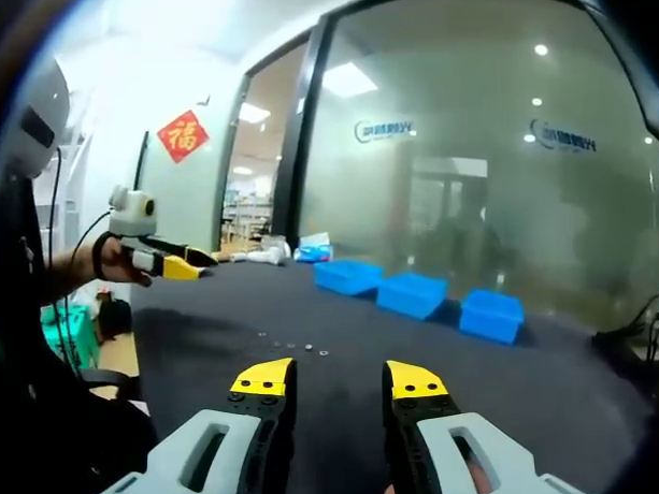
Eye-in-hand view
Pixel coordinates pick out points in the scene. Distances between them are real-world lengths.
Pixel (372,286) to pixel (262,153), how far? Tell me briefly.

Best guess: 1225 millimetres.

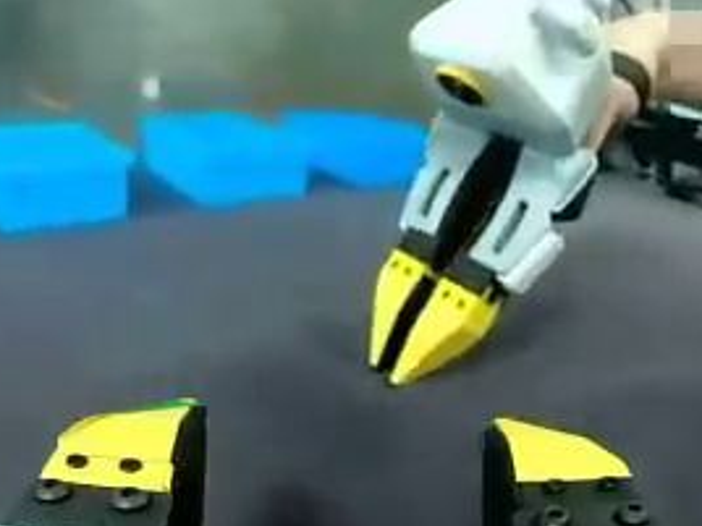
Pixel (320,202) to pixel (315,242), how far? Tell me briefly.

Best guess: 98 millimetres.

